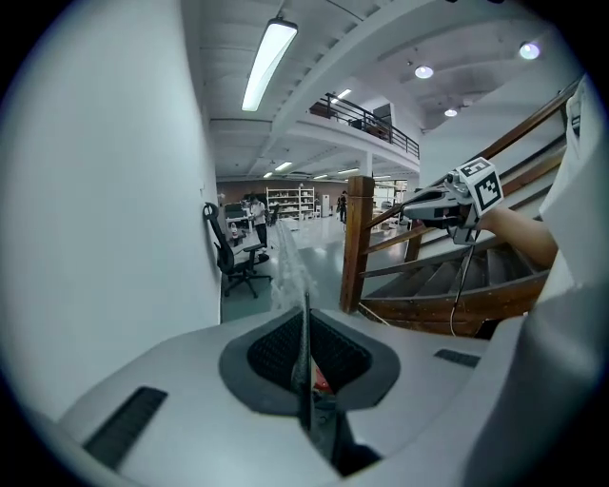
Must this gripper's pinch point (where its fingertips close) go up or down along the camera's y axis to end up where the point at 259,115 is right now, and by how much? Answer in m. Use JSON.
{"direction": "up", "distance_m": 2.162}

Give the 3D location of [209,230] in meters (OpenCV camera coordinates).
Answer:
(-1.195, -0.132, 1.626)

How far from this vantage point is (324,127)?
2.487 meters

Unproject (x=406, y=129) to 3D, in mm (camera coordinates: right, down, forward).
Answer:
(4012, -4358, 4021)

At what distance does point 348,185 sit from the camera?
1.050m

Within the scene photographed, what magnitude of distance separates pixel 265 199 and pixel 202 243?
416.5cm

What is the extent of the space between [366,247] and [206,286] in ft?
4.505

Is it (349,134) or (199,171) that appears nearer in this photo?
(199,171)

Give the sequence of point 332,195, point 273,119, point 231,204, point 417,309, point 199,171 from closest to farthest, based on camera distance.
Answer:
point 417,309 → point 199,171 → point 273,119 → point 231,204 → point 332,195

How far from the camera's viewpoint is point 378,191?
4.611m

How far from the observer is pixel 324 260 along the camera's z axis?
2.712 metres

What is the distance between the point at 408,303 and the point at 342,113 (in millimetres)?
4179

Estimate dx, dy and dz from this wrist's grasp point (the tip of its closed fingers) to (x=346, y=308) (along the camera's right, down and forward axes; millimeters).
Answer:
(429, 639, 1241)

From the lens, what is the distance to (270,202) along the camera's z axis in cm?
510.9

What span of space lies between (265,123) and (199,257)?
2.537 metres

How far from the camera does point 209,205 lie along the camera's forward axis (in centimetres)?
133.1

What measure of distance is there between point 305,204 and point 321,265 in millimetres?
3498

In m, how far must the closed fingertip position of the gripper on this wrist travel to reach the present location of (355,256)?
1.116

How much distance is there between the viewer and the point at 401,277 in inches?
62.12

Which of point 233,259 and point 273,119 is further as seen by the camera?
point 273,119

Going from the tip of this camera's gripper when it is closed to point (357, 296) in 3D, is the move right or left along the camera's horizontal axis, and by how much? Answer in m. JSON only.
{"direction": "right", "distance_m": 0.508}

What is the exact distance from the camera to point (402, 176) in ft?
14.969

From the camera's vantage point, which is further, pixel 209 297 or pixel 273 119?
pixel 273 119

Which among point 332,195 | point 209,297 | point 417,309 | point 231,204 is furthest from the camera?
point 332,195

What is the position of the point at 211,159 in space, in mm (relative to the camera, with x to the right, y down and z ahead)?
(-1779, -1580, 2260)

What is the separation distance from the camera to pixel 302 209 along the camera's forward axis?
542.4 cm

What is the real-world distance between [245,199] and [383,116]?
584.0 cm
